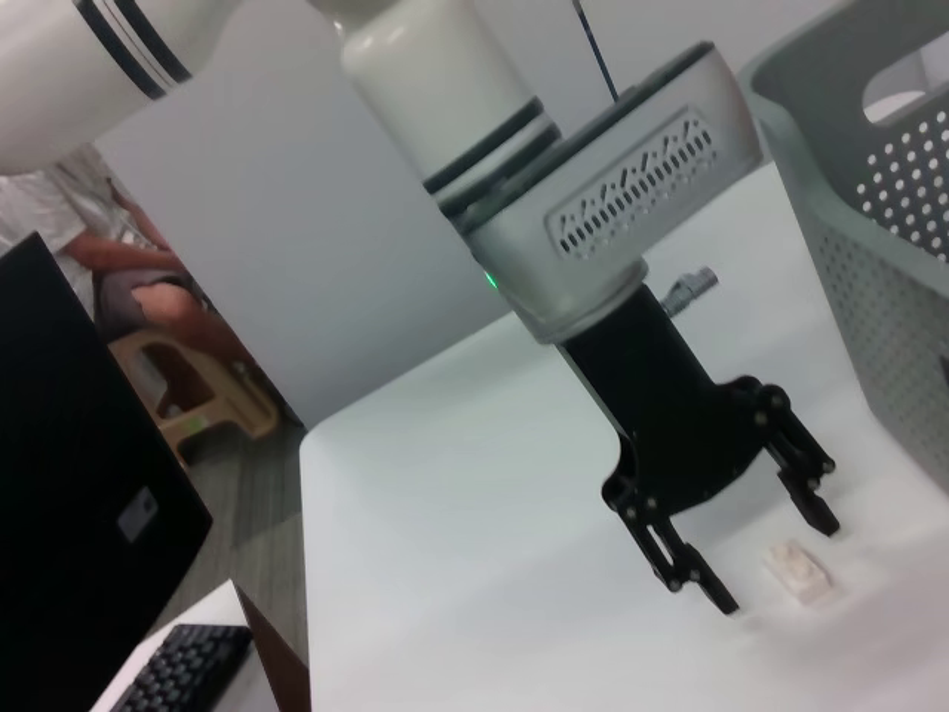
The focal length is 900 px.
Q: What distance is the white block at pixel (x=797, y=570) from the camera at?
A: 41.5 cm
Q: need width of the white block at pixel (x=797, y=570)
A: 2.0 cm
